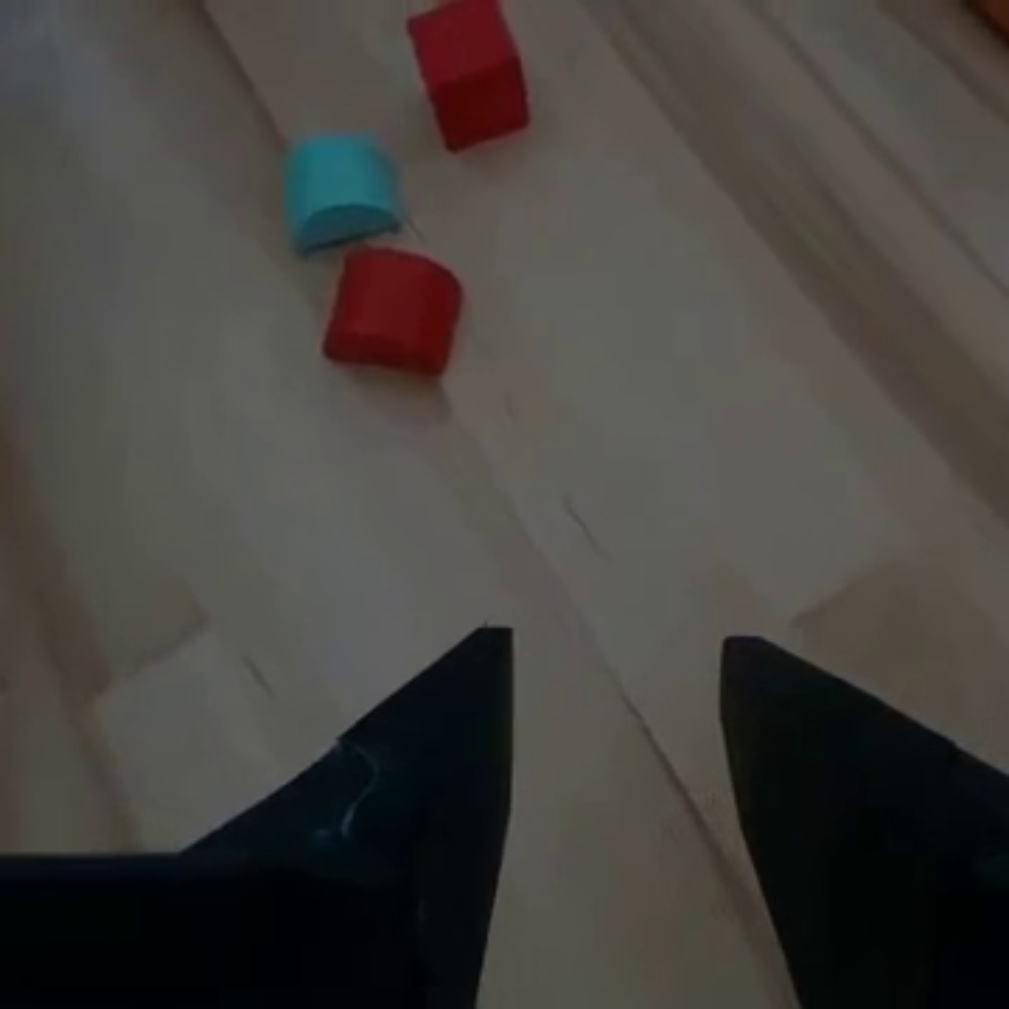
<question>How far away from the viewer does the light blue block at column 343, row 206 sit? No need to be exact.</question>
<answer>roughly 11 in</answer>
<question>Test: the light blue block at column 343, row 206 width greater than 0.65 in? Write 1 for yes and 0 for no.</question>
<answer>1</answer>
